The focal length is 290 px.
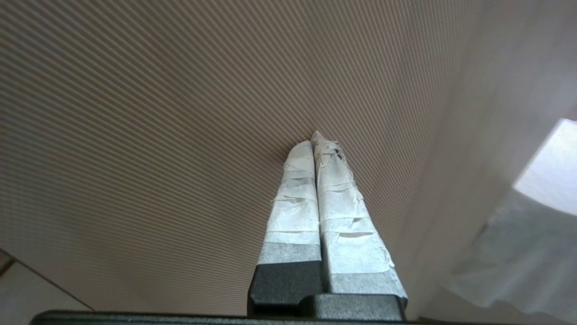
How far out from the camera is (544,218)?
1.430 feet

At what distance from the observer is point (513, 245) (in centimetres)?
47.6

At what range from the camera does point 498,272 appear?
52.7 centimetres

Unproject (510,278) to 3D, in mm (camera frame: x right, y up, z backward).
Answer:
(406, -211, -531)

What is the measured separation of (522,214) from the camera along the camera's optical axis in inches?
17.38

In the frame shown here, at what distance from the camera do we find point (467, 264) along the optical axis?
530mm

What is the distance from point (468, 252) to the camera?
50.8cm

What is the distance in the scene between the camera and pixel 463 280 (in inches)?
22.22

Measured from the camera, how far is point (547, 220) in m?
0.44

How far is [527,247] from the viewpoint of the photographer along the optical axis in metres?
0.47
